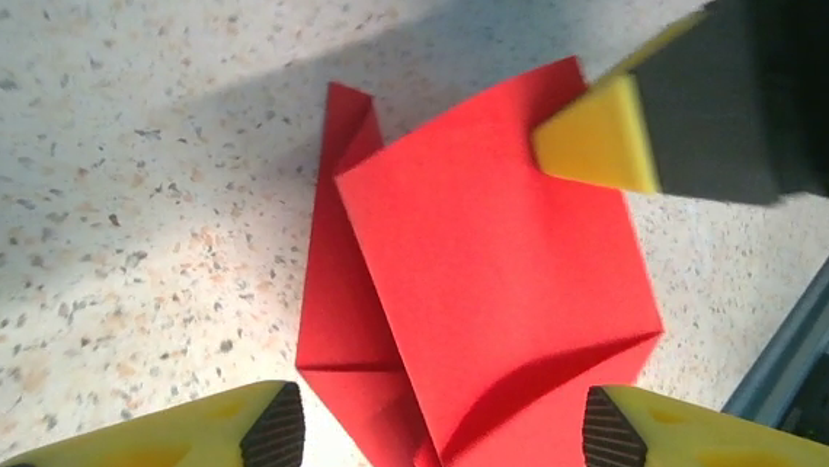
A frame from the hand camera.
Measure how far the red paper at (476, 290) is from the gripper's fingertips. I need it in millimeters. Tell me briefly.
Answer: 83 mm, roughly.
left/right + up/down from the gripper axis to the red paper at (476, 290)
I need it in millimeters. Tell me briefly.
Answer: Move the gripper 10 mm right and 31 mm down.
